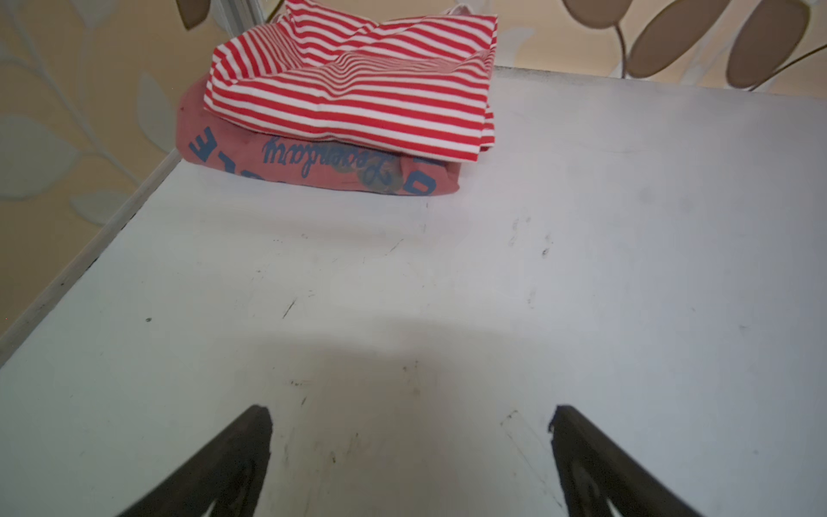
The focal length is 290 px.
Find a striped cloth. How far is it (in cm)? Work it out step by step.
Pixel: (325, 74)
Opposite edges: (211, 66), (488, 90)
Size in the image = √((488 − 211)² + (90 − 66)²) = 278 px
Actual size ≈ 19.8 cm
Depth = focal length × actual size ÷ size in the image = 290 × 19.8 ÷ 278 = 20.7 cm
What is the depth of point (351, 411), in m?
0.160
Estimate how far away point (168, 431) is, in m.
0.153
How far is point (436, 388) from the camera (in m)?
0.167
